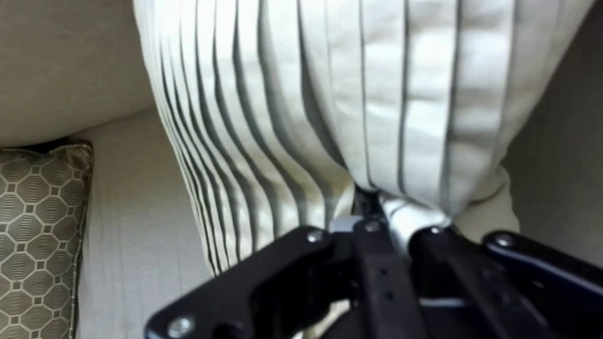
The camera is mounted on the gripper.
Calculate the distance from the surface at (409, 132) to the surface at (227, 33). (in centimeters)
approx. 8.0 cm
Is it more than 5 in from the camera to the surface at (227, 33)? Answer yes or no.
yes
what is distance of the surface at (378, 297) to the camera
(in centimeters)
approx. 8.8 cm
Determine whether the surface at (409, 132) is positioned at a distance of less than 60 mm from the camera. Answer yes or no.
no
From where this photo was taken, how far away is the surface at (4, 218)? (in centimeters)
approx. 71.7 cm
